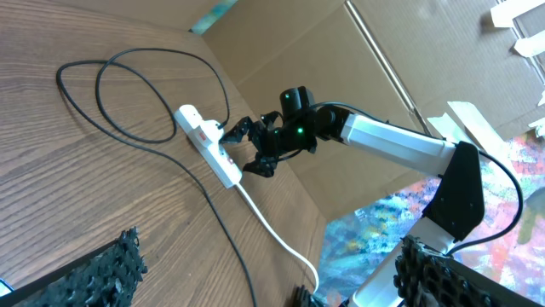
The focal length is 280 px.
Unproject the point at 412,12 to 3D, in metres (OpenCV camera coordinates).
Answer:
(0.387, -0.393, 0.760)

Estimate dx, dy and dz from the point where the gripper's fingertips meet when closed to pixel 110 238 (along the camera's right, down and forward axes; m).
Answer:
(-0.211, 0.076, 0.262)

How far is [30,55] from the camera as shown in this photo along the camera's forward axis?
1.302 feet

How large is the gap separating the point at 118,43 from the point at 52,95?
9.22 inches

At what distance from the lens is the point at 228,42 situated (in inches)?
37.21

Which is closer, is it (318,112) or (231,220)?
(318,112)

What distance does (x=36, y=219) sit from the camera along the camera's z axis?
0.995 feet

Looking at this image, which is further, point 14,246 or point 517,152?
point 517,152

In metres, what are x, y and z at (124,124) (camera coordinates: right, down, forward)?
(-0.255, -0.052, 0.474)

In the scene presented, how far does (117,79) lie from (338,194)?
0.741m

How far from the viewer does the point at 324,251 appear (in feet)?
3.521

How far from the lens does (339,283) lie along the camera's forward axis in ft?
3.572

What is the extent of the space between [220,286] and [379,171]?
0.639m

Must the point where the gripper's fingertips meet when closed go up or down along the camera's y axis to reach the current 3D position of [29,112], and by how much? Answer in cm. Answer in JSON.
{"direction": "up", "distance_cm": 8.7}

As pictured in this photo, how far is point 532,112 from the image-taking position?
0.766m

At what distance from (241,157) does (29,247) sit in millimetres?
491

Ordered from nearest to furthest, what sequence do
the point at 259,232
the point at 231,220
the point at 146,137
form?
1. the point at 146,137
2. the point at 231,220
3. the point at 259,232

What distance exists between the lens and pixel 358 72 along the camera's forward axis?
0.837 m

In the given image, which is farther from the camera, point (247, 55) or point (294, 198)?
point (247, 55)

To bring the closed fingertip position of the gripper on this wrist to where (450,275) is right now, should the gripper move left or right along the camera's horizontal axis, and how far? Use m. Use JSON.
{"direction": "right", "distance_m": 0.047}

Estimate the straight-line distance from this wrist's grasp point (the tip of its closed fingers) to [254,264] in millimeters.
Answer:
502

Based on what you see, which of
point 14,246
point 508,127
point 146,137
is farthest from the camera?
point 508,127

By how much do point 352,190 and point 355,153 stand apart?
13.4 cm

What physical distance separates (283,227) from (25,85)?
1.922 feet

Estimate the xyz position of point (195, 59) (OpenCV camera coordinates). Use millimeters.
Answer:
(-233, -284, 827)

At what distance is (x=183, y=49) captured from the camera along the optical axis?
79.1cm

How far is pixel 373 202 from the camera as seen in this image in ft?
3.079
